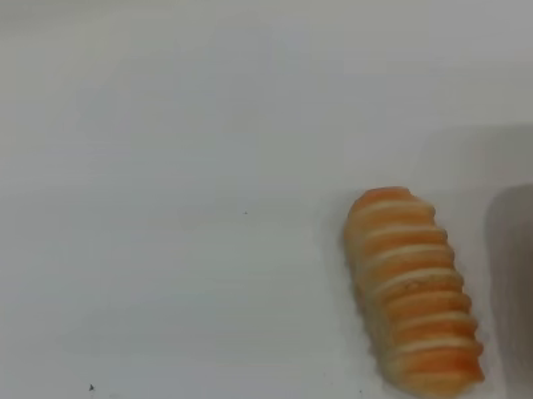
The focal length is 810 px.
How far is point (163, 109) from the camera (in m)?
0.612
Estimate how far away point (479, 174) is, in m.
0.584
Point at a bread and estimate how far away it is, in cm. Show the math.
Position in the image: (415, 297)
Edges: (362, 312), (461, 277)
Span in pixels = sqrt((461 - 362)^2 + (312 - 277)^2) = 105 px
True span: about 6.4 cm
Distance = focal length * true span / span in pixels = 810 * 6.4 / 105 = 49.4 cm
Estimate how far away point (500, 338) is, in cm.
52.5
